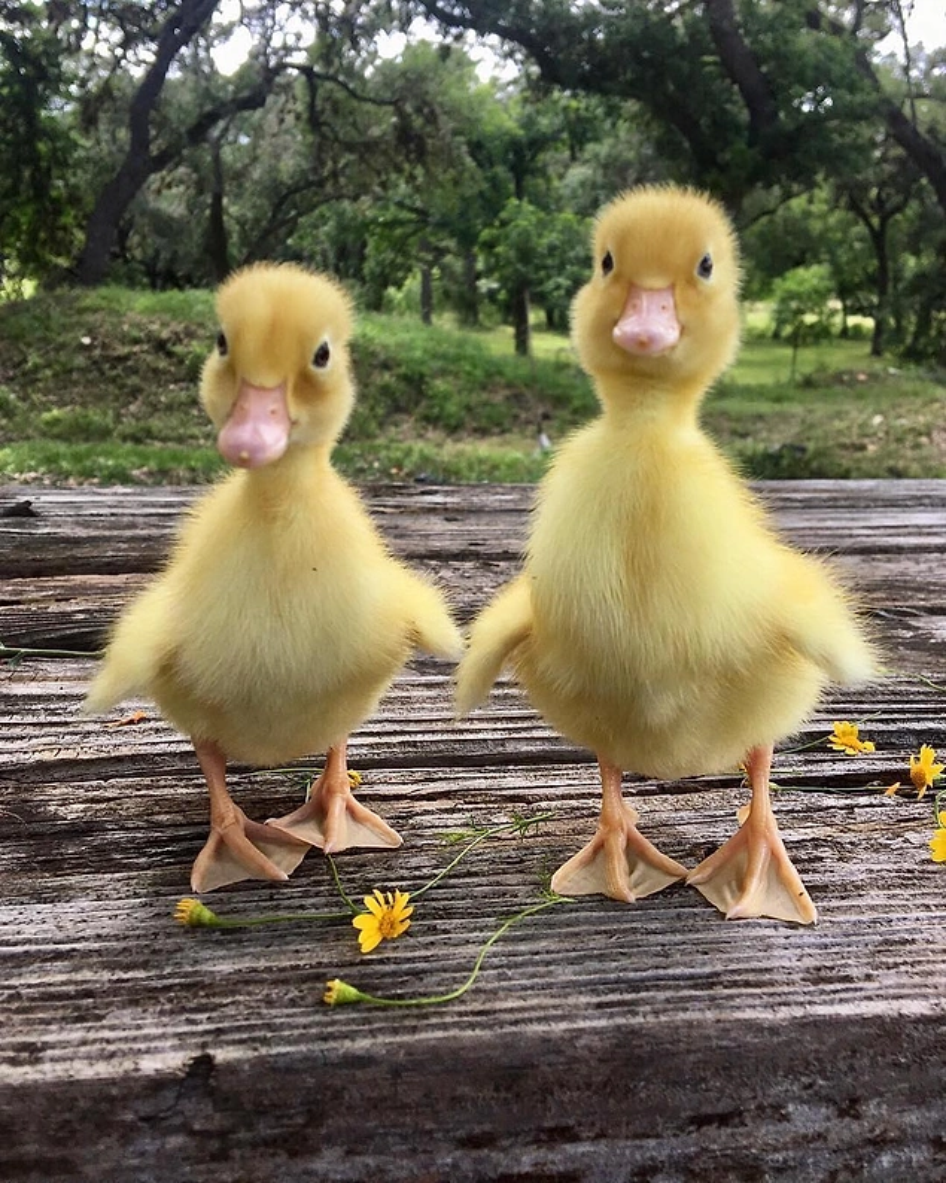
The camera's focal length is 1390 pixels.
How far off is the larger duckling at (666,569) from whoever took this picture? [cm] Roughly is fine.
About 33 cm.
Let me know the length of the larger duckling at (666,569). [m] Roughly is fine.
Around 0.18 m long.
